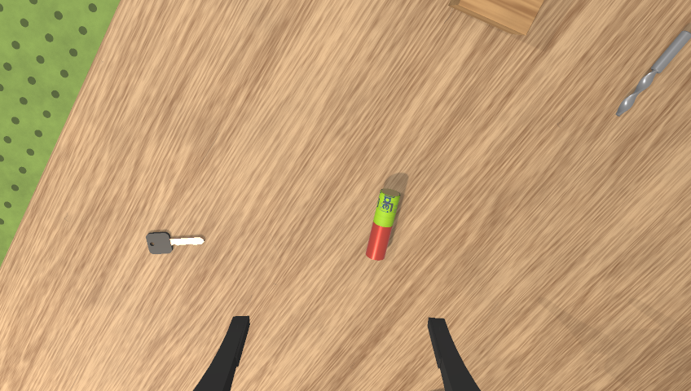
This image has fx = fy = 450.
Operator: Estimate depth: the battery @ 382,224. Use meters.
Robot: 0.399 m
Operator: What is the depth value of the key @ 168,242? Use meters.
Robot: 0.419 m
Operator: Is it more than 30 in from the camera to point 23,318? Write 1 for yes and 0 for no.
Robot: 0
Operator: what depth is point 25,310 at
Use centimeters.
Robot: 44.8 cm
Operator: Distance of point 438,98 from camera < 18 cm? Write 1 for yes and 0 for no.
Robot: 0
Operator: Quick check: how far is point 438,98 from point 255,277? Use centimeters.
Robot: 24.0 cm
